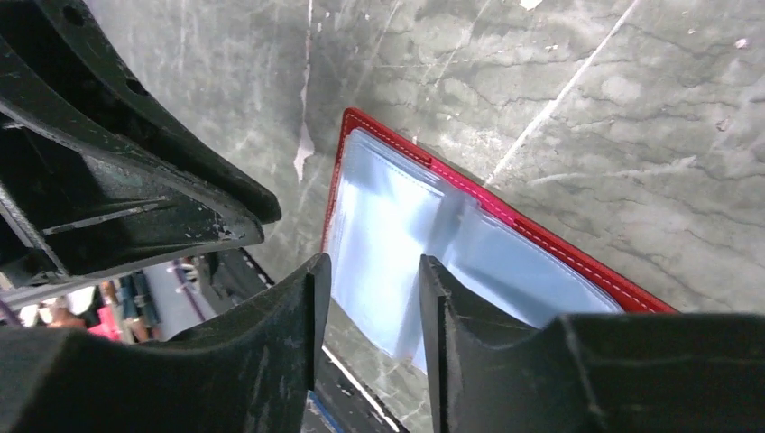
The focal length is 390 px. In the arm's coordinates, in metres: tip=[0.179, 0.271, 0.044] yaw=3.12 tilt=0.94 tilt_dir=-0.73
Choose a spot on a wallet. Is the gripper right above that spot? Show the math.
Wallet: at (410, 209)
Where the gripper would land: (423, 244)
Offset right in the picture ≈ -0.008 m
Offset up in the picture ≈ 0.014 m
Picture right, in the arm's axes = (cos(yaw), sin(yaw)) = (cos(3.12), sin(3.12)) = (-1.000, 0.022)
Picture up, in the arm's axes = (-sin(yaw), cos(yaw)) = (-0.022, -1.000)
Move = offset right × picture right + offset up × picture up = -0.008 × (-1.000, 0.022) + 0.014 × (-0.022, -1.000) = (0.008, -0.014) m
New position = tip + move = (0.179, 0.271) + (0.008, -0.014) = (0.187, 0.257) m
Length of the move = √(0.008² + (-0.014)²) = 0.016 m
Lined up (within 0.02 m)? 0.016 < 0.02, so yes
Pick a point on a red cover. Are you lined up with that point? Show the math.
Red cover: at (633, 298)
Where the gripper would land: (423, 244)
Offset right in the picture ≈ 0.078 m
Offset up in the picture ≈ 0.004 m
Picture right, in the arm's axes = (cos(yaw), sin(yaw)) = (cos(3.12), sin(3.12)) = (-1.000, 0.022)
Picture up, in the arm's axes = (-sin(yaw), cos(yaw)) = (-0.022, -1.000)
Move = offset right × picture right + offset up × picture up = 0.078 × (-1.000, 0.022) + 0.004 × (-0.022, -1.000) = (-0.078, -0.002) m
New position = tip + move = (0.179, 0.271) + (-0.078, -0.002) = (0.101, 0.269) m
Length of the move = √((-0.078)² + (-0.002)²) = 0.078 m
Lined up (within 0.02 m)? 0.078 ≥ 0.02, so no
